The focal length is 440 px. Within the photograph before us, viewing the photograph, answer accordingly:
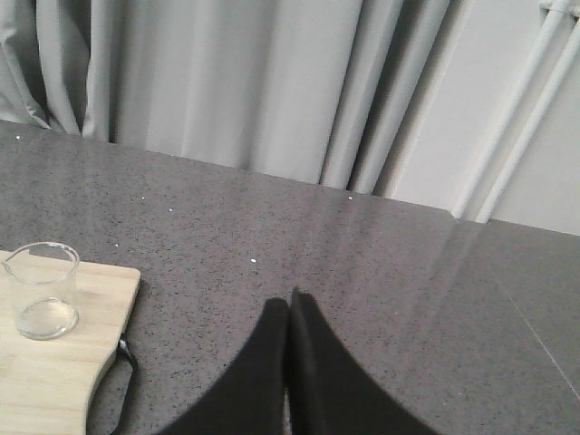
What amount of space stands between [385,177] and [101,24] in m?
0.498

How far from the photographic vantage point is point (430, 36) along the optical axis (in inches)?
25.79

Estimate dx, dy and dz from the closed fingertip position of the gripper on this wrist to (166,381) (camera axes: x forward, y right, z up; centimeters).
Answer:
(24.4, -10.3, -10.9)

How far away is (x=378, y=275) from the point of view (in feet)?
1.845

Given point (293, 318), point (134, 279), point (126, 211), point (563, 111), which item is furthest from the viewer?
point (563, 111)

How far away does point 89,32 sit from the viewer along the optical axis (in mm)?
638

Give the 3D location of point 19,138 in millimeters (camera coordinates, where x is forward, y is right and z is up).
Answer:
(646, -395, 100)

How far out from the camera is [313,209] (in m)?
0.674

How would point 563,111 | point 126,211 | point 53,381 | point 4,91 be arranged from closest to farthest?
point 53,381 → point 126,211 → point 4,91 → point 563,111

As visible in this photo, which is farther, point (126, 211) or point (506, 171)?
point (506, 171)

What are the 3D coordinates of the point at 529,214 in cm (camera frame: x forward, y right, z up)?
(80.4, 42.5, -1.2)

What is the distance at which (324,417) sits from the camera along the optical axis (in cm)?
6.5

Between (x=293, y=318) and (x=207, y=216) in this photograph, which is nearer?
(x=293, y=318)

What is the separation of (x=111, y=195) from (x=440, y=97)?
1.638ft

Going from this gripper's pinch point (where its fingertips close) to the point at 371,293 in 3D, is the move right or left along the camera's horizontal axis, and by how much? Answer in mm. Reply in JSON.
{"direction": "right", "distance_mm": 92}

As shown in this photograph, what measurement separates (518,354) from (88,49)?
2.262 feet

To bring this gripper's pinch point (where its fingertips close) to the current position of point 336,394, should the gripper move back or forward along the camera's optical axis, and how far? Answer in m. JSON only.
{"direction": "back", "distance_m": 0.045}

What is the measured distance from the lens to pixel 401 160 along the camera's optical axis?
754 millimetres

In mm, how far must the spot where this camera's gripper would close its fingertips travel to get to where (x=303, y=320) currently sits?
20

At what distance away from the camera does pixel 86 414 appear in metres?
0.307

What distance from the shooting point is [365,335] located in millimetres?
463

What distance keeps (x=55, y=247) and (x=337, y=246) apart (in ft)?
1.144

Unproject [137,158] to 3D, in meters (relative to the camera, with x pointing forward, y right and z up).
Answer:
(0.680, -0.238, 0.076)

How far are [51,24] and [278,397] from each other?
2.221 feet

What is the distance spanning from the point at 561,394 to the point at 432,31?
0.494 meters

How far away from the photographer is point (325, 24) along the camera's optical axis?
0.636 metres
